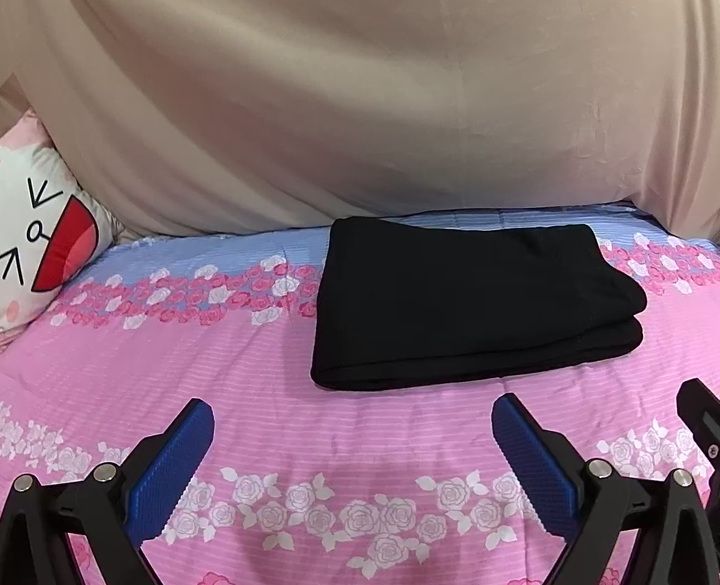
Which is further into the scene, the spot at (200, 175) or the spot at (542, 299)?
[A] the spot at (542, 299)
[B] the spot at (200, 175)
Answer: B
What's the distance from my viewpoint to the spot at (369, 63)?
[A] 112 mm
[B] 450 mm
[C] 283 mm
[D] 178 mm
Answer: C
please estimate depth for the spot at (254, 19)
[A] 56 mm
[B] 118 mm
[C] 249 mm
[D] 525 mm
Answer: C
